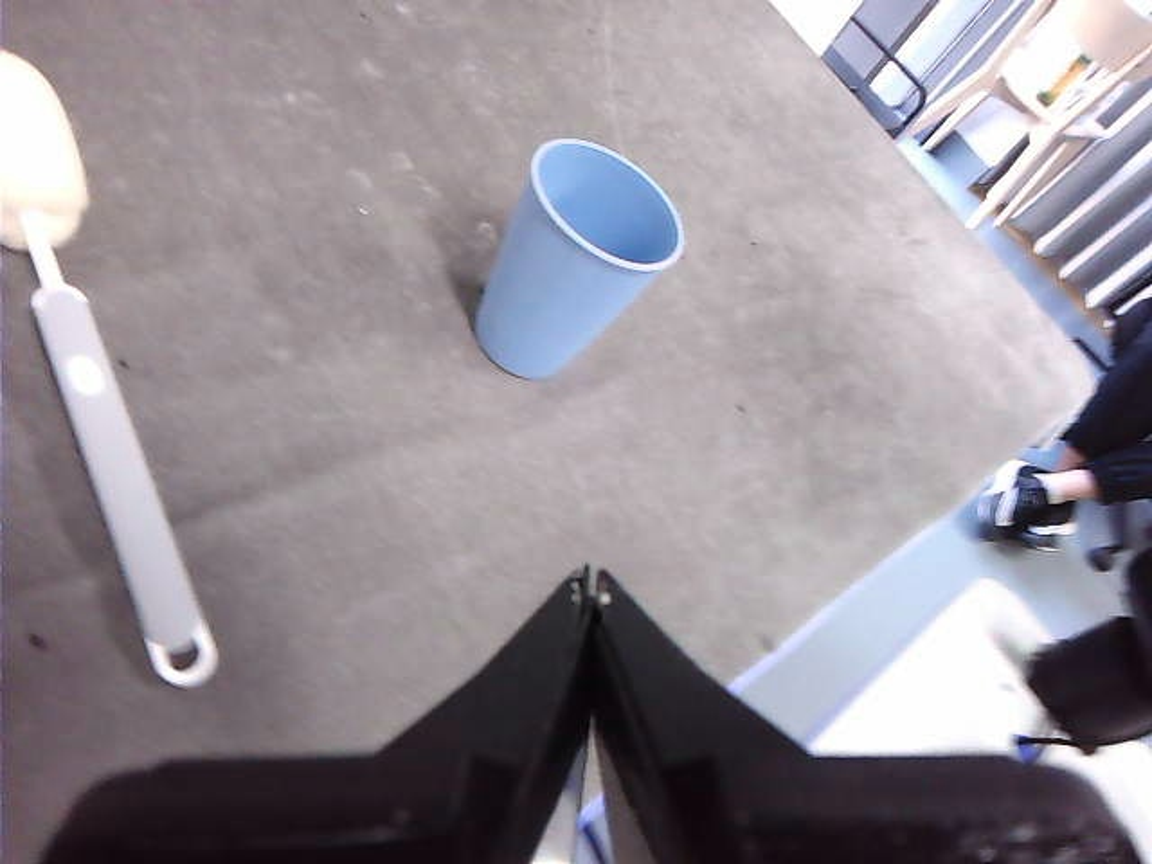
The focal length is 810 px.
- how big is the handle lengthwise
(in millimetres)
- 168 millimeters.
